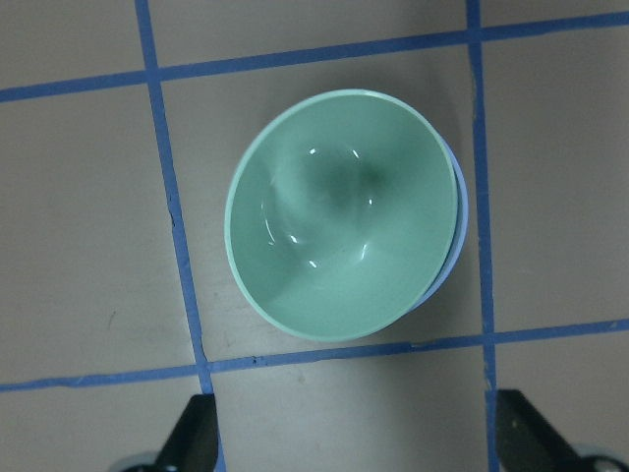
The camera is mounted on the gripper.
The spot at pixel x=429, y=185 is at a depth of 0.305 meters.
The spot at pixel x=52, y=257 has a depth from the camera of 0.369 meters.
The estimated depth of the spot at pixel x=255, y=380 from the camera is 0.386 meters.
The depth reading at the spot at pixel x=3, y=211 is 0.363 meters.
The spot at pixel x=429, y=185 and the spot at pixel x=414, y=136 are 0.036 meters apart.
